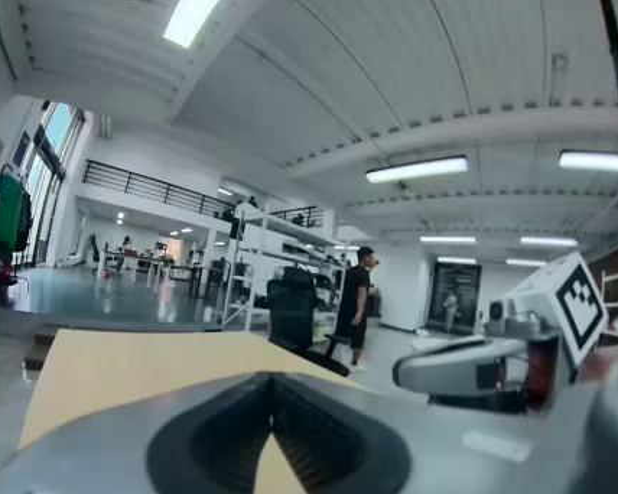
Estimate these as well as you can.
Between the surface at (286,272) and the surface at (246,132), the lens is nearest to the surface at (286,272).
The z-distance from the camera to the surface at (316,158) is 279 centimetres.
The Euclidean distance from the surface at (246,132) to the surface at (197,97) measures 71 centimetres.
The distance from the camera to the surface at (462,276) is 557 centimetres.
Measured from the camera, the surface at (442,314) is 578 centimetres away.
